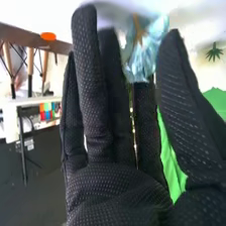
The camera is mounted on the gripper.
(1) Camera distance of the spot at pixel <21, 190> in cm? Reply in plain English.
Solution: The depth is 57.7 centimeters.
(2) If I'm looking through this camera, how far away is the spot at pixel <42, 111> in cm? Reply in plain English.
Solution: 59.0 centimeters.
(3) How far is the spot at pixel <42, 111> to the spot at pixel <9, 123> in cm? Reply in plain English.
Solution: Straight line: 13.2 centimeters.
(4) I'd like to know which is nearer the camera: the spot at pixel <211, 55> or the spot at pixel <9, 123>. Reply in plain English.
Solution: The nearer one is the spot at pixel <211, 55>.
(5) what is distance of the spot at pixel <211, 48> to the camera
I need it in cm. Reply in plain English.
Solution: Maybe 18.8 centimeters.
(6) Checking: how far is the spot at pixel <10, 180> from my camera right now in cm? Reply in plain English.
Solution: About 55.6 centimeters.
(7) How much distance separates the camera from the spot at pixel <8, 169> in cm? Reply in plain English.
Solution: It's 55.4 centimeters away.
